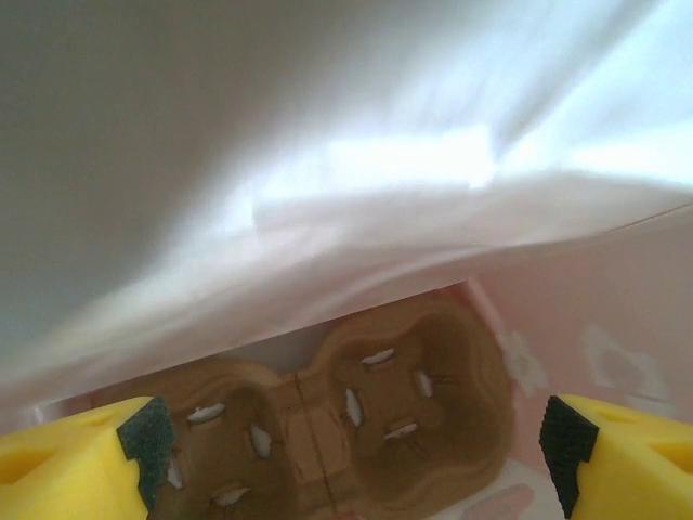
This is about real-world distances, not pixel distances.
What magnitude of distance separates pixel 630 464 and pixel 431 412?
0.648ft

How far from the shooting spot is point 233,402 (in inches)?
9.02

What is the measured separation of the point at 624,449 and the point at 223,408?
20.4 centimetres

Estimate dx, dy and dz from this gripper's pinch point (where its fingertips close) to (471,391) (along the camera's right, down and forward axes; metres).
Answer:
(0.071, 0.042, 0.153)

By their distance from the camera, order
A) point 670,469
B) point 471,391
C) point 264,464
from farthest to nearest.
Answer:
point 471,391 > point 264,464 > point 670,469

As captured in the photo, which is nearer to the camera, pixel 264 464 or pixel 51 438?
pixel 51 438

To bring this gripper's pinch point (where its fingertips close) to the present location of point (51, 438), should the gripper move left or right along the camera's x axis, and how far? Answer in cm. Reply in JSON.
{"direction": "left", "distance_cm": 5.3}

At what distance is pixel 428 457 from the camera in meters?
0.237

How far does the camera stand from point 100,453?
71 millimetres

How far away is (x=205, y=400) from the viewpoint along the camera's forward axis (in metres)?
0.220

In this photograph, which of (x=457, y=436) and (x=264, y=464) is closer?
(x=264, y=464)

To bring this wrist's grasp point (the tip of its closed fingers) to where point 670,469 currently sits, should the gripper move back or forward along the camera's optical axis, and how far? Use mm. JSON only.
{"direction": "back", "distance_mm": 33}

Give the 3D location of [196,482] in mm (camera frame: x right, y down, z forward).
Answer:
(-80, 119, 224)

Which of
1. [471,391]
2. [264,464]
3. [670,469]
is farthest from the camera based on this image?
[471,391]

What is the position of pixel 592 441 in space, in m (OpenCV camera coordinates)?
(0.044, 0.033, 0.075)

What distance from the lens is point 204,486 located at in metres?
0.224

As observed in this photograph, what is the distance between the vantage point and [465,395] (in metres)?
0.248

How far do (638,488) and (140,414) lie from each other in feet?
0.286

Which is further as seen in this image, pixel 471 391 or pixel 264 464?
pixel 471 391

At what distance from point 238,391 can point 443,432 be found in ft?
0.397

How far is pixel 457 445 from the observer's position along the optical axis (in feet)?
0.805

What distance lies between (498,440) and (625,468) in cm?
19.8

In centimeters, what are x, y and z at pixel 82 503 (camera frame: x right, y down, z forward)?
(-4.2, 3.9, 6.7)

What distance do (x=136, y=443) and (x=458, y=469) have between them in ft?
0.676

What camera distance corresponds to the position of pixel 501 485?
0.851 ft

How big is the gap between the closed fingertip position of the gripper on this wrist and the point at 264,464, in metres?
0.157

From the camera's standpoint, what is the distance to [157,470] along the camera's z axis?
9.0 cm
